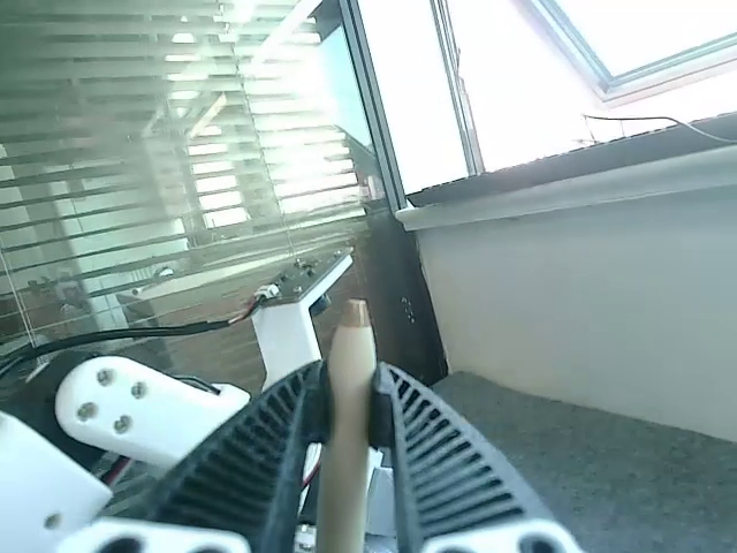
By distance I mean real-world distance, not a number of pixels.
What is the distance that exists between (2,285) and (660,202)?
690 millimetres

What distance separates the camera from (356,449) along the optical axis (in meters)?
0.120

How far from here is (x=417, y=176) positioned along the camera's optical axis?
0.840 m

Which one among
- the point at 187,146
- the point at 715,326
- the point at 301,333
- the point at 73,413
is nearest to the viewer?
the point at 73,413

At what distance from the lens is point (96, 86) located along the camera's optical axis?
63.2 centimetres

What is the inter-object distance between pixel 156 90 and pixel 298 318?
1.930 feet

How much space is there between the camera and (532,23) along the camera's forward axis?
97.7cm

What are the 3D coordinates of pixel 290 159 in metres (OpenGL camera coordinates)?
(-0.135, 0.173, -0.766)

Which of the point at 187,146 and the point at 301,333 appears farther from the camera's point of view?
the point at 187,146

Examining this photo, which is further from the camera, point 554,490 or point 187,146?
point 187,146

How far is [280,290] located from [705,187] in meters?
0.375

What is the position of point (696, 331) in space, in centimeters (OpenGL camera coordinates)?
(29.8, -5.2, -49.3)

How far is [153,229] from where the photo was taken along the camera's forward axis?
26.19 inches

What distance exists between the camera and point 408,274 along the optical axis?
826 mm

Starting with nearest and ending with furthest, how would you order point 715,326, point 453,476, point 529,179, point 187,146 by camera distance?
point 453,476
point 715,326
point 529,179
point 187,146

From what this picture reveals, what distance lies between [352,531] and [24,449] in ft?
0.288

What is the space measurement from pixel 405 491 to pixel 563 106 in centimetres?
108.3

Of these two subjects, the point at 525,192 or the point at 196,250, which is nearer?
the point at 525,192

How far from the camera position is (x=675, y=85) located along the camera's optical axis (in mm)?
926

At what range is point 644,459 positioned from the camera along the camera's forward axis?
503 mm

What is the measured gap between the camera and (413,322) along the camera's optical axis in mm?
840

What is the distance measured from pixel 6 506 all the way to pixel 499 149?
0.916 metres

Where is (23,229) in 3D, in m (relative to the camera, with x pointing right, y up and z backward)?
(-0.405, 0.053, -0.587)
